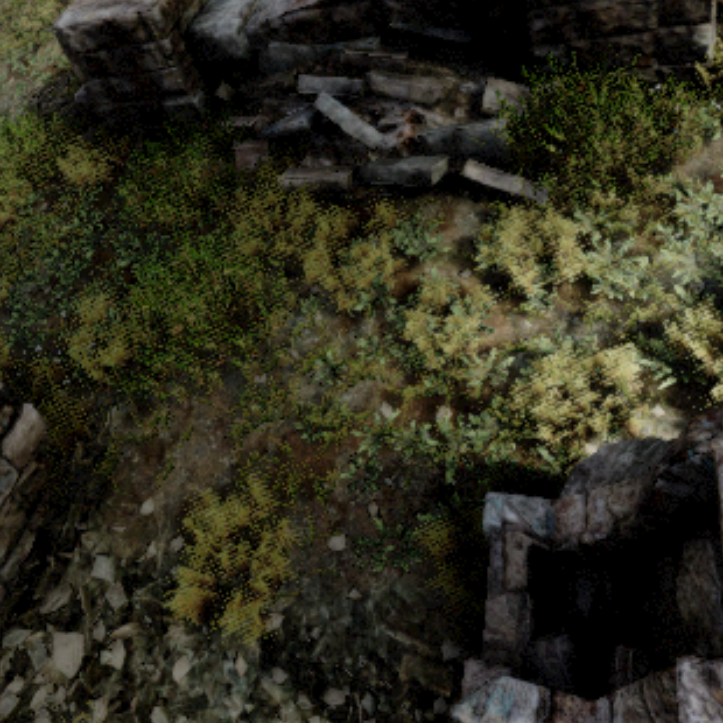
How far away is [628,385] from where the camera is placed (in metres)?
5.21

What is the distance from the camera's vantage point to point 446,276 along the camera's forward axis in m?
6.03

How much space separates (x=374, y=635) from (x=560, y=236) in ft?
10.0

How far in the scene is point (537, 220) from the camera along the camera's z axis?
6.06 metres

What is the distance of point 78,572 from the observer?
18.0 feet

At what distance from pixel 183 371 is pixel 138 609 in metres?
1.82

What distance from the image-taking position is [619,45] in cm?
609

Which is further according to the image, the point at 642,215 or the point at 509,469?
the point at 642,215

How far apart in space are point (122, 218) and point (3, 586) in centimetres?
362

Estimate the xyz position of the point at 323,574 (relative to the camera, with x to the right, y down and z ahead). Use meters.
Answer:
(-0.29, 1.31, 5.14)

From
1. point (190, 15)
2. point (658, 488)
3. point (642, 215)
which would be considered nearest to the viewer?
point (658, 488)

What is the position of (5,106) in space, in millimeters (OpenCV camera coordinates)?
(-4944, -3529, 9310)

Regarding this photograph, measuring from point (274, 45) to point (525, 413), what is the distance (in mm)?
4275

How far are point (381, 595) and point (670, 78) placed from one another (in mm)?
4376

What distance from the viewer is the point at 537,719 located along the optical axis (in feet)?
11.6

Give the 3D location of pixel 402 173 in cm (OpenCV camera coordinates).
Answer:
(33, -163, 638)

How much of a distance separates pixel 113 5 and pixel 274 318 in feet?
12.3

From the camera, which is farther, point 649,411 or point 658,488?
point 649,411

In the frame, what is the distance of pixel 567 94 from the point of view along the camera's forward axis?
249 inches

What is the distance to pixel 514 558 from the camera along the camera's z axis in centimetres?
445

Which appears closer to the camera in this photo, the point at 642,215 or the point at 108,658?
the point at 108,658

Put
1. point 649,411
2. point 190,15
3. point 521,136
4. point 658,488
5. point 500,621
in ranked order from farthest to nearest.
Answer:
1. point 190,15
2. point 521,136
3. point 649,411
4. point 500,621
5. point 658,488

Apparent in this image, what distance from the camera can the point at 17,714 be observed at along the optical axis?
16.5 ft
